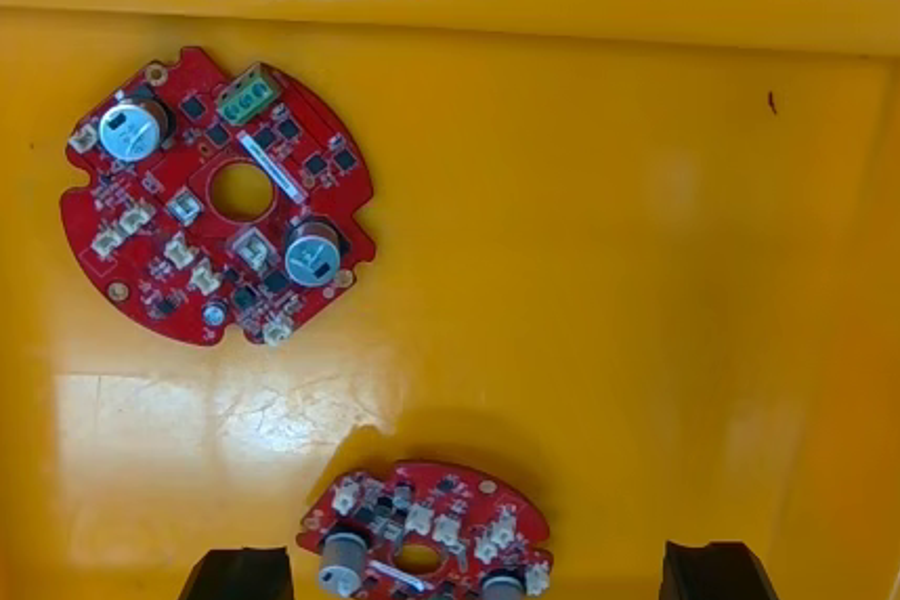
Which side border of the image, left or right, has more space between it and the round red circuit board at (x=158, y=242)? right
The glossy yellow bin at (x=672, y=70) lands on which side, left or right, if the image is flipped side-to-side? left
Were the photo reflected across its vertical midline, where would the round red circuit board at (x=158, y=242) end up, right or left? right
